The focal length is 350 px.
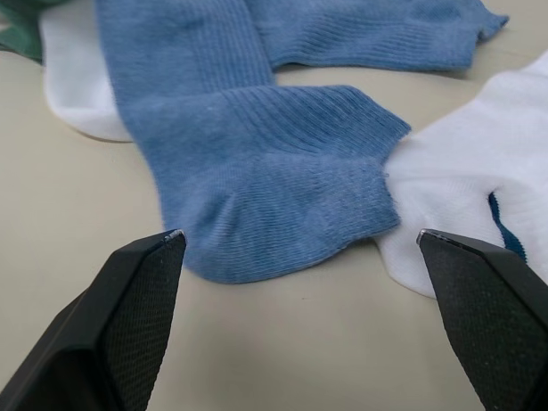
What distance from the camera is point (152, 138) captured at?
0.469ft

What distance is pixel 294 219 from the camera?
0.392ft

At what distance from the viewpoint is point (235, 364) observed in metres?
0.095

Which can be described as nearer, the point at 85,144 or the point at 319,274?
the point at 319,274

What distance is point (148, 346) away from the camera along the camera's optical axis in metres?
0.072

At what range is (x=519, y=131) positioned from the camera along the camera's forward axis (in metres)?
0.135

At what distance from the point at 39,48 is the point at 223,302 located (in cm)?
18.3

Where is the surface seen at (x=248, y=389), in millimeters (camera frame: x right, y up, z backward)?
(-7, -48, -91)

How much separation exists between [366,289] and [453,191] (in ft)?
0.155

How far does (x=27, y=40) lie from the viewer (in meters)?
0.190

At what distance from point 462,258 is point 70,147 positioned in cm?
15.8

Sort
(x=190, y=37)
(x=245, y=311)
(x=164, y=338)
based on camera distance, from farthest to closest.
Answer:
(x=190, y=37) → (x=245, y=311) → (x=164, y=338)

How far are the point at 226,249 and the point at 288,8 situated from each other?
15.2cm

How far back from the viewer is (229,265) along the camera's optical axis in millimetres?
113

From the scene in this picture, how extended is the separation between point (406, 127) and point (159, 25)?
136mm

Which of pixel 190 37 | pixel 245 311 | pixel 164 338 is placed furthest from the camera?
pixel 190 37

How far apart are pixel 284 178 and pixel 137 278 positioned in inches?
2.78

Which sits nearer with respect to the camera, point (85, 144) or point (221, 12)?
point (85, 144)

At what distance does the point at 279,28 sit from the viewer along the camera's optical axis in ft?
0.620

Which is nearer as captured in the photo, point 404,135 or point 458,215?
point 458,215

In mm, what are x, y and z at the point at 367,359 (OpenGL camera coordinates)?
(26, -43, -97)

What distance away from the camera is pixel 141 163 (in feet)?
0.484

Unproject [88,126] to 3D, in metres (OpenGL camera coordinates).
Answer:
(-0.083, 0.036, -0.155)
